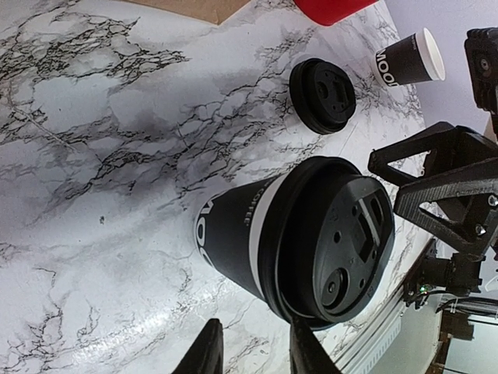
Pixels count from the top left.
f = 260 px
If this photo were printed mirror-reversed across a two-page spread, which page would the open black cup at pixel <408, 58> be on, left or right? -> Left.
The gripper is over the flat black lid at pixel <323, 95> and must go to the open black cup at pixel <408, 58>. Which way across the image should it move, left or right? -> Right.
In an image editor, if I drag the gripper horizontally until it overlaps the flat black lid at pixel <323, 95>, which direction, right or left, do I drag? -> Right.
